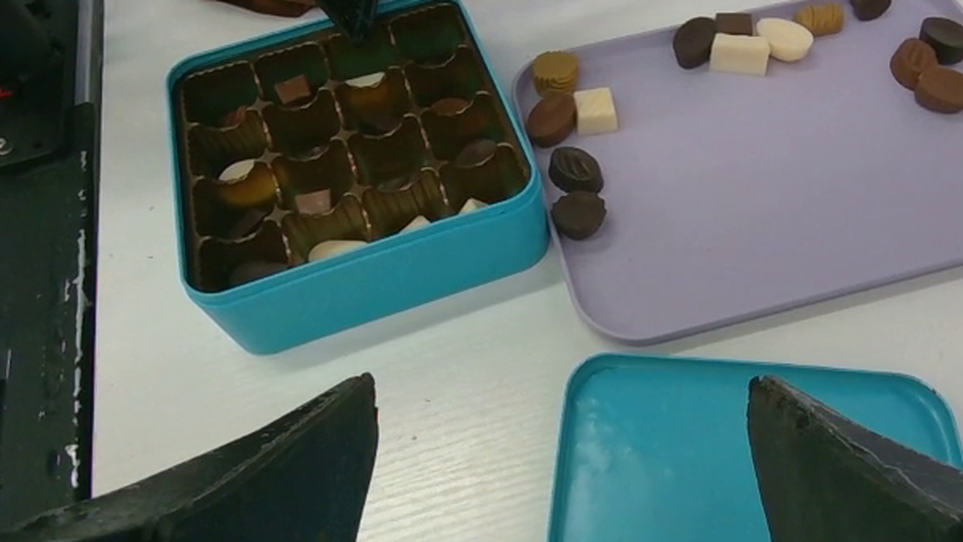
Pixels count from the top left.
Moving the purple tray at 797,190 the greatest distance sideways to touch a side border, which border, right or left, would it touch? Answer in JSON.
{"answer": "left"}
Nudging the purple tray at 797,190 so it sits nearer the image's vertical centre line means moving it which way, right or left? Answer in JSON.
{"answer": "left"}
